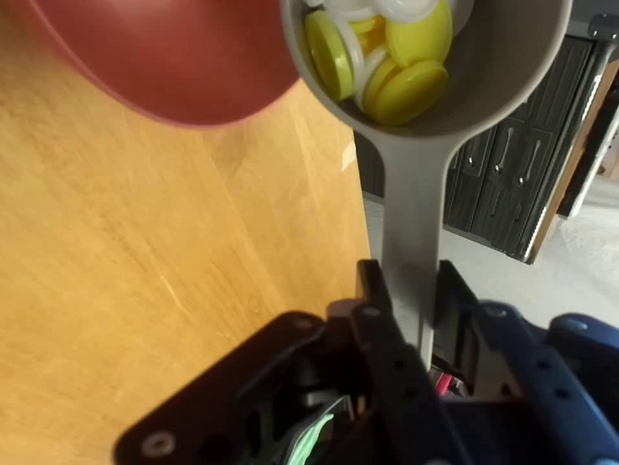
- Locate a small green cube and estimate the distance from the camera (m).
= No small green cube in view.
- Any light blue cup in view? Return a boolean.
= False
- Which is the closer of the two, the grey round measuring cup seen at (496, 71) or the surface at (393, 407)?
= surface at (393, 407)
